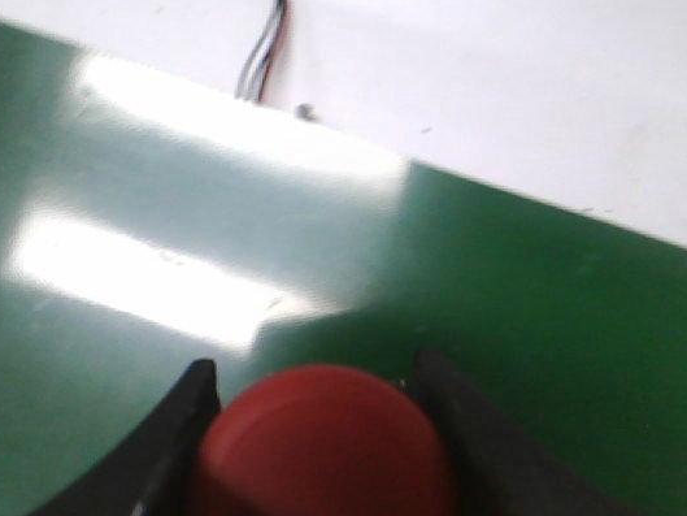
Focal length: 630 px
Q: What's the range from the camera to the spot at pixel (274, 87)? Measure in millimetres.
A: Estimated at 256mm.
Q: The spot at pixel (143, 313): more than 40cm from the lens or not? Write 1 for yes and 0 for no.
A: 0
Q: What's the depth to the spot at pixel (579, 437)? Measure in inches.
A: Its depth is about 7.0in.
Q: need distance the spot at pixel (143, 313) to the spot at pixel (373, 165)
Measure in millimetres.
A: It's about 78mm.
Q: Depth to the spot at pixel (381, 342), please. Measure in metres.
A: It's 0.180m away.
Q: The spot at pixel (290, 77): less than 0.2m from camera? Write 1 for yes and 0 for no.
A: 0
